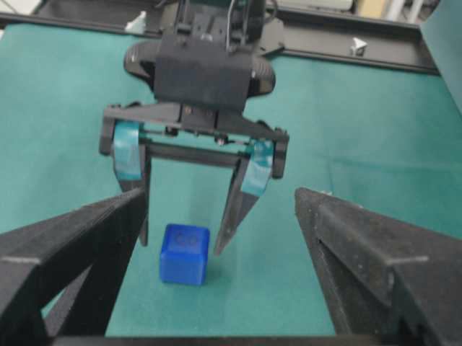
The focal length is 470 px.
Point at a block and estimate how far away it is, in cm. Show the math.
Location: (185, 254)
Endpoints: (181, 283), (186, 224)
Apparent span = sqrt((186 - 181)^2 + (283 - 224)^2) = 59 px
Physical span: about 5.4 cm
Distance = focal length * physical span / apparent span = 470 * 5.4 / 59 = 43.0 cm
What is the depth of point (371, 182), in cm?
55.9
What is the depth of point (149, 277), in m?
0.422
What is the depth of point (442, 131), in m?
0.651
